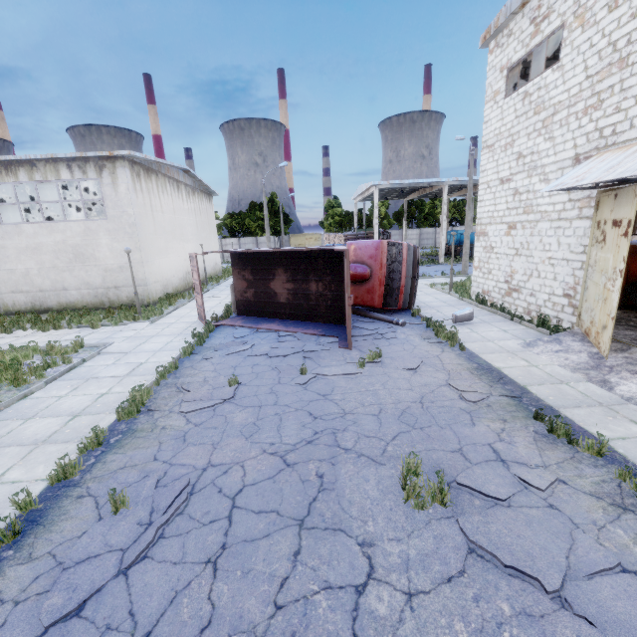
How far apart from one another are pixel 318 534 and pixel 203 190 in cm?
3111

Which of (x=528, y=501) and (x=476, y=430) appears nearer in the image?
(x=528, y=501)

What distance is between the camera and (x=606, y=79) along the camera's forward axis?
8484 millimetres

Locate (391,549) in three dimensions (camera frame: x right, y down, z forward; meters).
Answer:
(0.85, 2.69, 3.70)

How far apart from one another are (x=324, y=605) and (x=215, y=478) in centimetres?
247

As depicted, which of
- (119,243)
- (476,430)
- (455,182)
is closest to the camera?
(476,430)

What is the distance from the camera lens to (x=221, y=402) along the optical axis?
7141 mm

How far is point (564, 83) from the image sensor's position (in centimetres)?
981

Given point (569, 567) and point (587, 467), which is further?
point (587, 467)

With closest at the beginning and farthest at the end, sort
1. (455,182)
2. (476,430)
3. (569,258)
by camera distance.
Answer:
(476,430) < (569,258) < (455,182)

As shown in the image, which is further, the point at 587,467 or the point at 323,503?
the point at 587,467

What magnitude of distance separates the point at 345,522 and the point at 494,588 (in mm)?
1672

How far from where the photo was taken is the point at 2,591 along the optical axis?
11.4 feet

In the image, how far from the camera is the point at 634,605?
3.02m

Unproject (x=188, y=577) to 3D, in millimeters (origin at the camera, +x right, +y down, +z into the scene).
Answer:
(-1431, 2857, 3510)

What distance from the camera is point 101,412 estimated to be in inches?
279

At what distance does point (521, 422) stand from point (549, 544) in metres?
2.65

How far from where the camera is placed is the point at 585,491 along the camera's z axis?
4363 mm

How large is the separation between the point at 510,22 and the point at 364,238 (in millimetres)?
24169

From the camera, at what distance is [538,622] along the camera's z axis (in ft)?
9.52

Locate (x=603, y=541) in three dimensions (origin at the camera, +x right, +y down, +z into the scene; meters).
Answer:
(3.28, 2.57, 3.66)

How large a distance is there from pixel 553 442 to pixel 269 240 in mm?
29329

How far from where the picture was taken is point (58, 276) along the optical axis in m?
17.7
